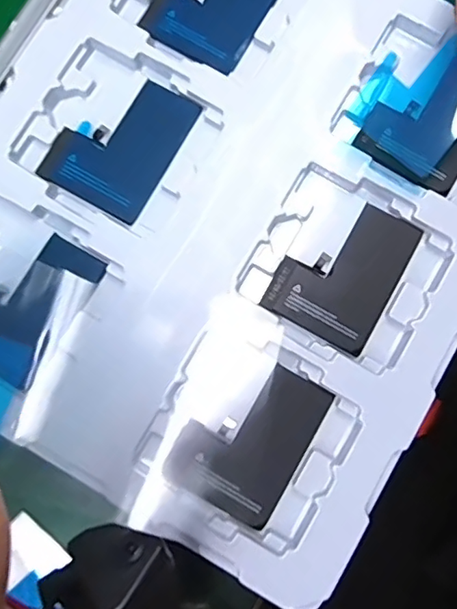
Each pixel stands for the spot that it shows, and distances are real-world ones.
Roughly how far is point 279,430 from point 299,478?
2.5cm

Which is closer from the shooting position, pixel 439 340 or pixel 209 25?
pixel 439 340

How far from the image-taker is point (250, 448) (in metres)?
0.28

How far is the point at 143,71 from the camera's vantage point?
29.4cm

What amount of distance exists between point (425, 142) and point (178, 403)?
193 millimetres

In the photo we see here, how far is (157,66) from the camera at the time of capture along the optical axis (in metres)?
0.29

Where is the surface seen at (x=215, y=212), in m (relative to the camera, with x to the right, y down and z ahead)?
(-0.006, -0.049, 0.279)

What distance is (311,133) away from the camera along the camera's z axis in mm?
280

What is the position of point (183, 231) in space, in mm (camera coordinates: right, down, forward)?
(-23, -39, 280)

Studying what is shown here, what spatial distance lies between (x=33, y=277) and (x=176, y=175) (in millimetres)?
93

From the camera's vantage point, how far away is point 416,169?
0.28 meters

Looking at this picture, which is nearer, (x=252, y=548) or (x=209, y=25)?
(x=252, y=548)

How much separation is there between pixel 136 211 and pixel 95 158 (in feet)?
0.12

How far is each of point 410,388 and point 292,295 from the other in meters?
0.08

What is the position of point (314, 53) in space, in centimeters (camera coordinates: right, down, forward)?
(4.8, -14.0, 28.6)

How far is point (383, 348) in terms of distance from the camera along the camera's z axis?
0.27m

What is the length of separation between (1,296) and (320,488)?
191 mm

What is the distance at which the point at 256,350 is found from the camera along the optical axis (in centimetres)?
27.8

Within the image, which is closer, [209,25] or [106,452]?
[106,452]

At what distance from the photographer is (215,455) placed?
0.899 feet

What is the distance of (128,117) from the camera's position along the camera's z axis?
11.59 inches
